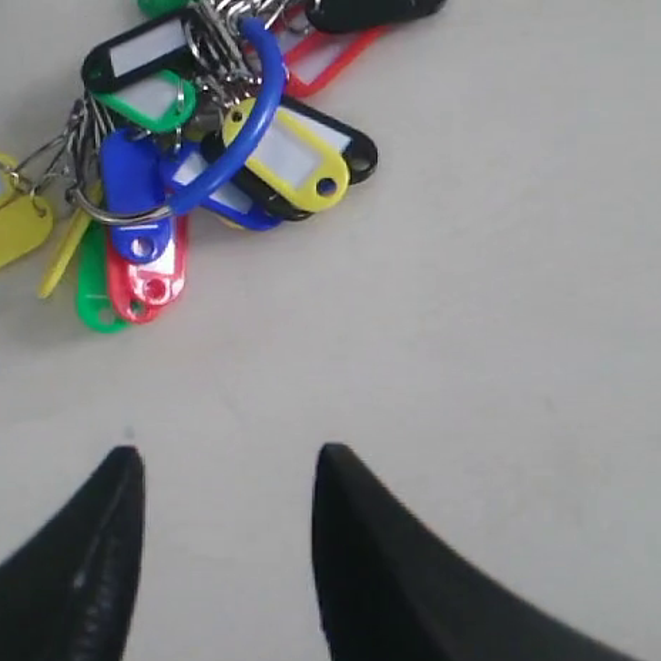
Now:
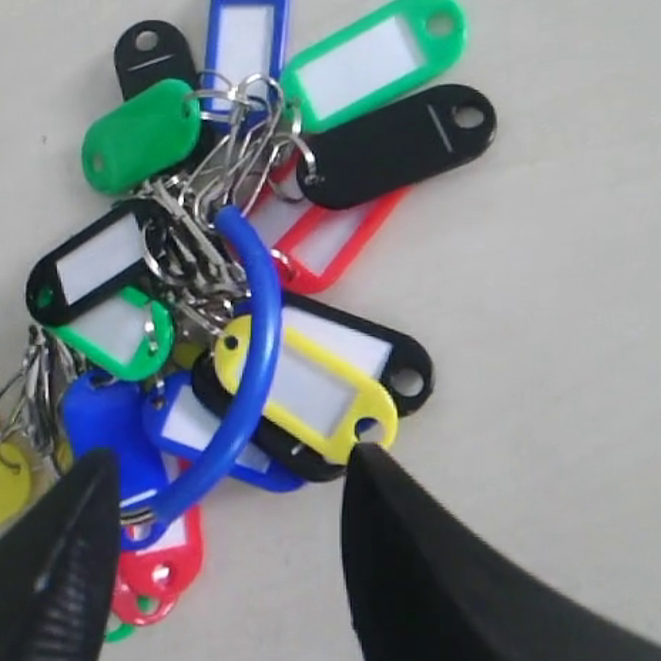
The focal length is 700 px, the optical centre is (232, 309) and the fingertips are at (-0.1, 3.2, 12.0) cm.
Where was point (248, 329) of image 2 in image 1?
[252, 104]
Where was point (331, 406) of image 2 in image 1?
[302, 168]
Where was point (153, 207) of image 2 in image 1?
[194, 15]
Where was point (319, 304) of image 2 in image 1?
[304, 106]
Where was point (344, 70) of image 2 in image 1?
out of view
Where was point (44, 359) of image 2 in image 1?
[85, 124]
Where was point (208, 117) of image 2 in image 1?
out of view
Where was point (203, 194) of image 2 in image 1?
[234, 10]
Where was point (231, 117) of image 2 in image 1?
out of view
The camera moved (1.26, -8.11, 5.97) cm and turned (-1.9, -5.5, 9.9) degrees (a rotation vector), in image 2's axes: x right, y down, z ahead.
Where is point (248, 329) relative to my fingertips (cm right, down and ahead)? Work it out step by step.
Match in image 1: (252, 104)
Lens distortion: small
Corrected for the turn = (252, 104) rotated by (1.9, 5.5, -9.9) degrees = (282, 71)
Parallax in y = 71 - 329 = -258 px
Pixels from centre = 71 - 309 = -238 px
Depth = (focal length × move down - pixels from centre × move ahead) / parallax = (700 × (-8.11) - (-238) × 5.97) / (-258) = (-5677 - (-1420.86)) / (-258) = -4256.14 / (-258) = 16.5 cm
Right of the camera = (x - centre x) × depth / focal length = (248 - 232) × 16.5 / 700 = 0.4 cm
Down from the camera = (y - centre y) × depth / focal length = (329 - 309) × 16.5 / 700 = 0.5 cm
Offset = (right, down, depth) - fingertips = (0.4, 0.5, 16.5) - (-0.1, 3.2, 12.0) = (0.5, -2.7, 4.5) cm
Between the fingers? no
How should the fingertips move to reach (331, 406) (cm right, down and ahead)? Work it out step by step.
Match in image 1: (302, 168)
Lens distortion: small
Corrected for the turn = (302, 168) rotated by (1.9, 5.5, -9.9) degrees = (343, 126)
Parallax in y = 126 - 406 = -280 px
Pixels from centre = 126 - 309 = -183 px
Depth = (focal length × move down - pixels from centre × move ahead) / parallax = (700 × (-8.11) - (-183) × 5.97) / (-280) = (-5677 - (-1092.51)) / (-280) = -4584.49 / (-280) = 16.4 cm
Right of the camera = (x - centre x) × depth / focal length = (331 - 232) × 16.4 / 700 = 2.3 cm
Down from the camera = (y - centre y) × depth / focal length = (406 - 309) × 16.4 / 700 = 2.3 cm
Offset = (right, down, depth) - fingertips = (2.3, 2.3, 16.4) - (-0.1, 3.2, 12.0) = (2.4, -0.9, 4.4) cm
Between the fingers? no
